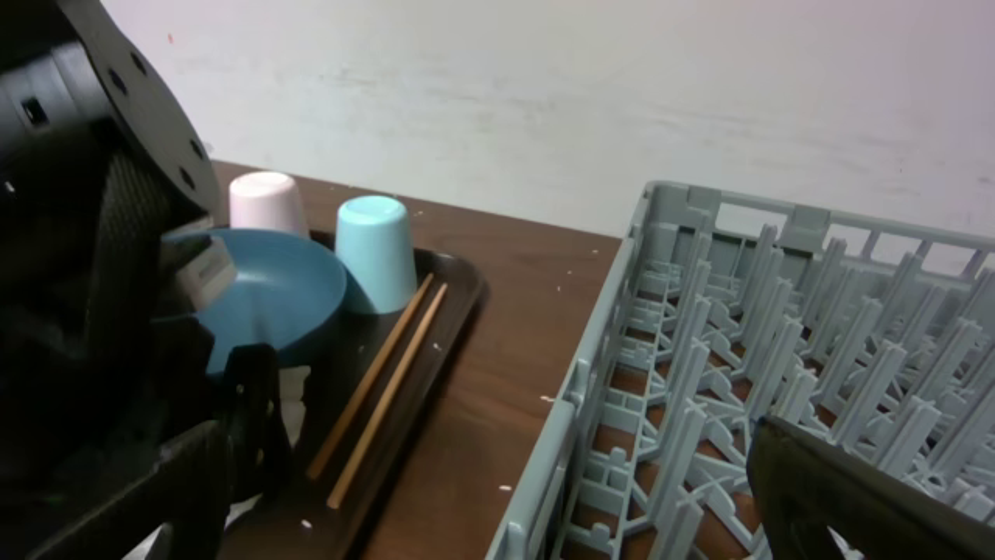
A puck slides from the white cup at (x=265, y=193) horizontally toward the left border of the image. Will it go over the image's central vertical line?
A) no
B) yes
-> A)
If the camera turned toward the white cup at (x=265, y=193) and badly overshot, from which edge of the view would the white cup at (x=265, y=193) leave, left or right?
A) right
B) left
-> A)
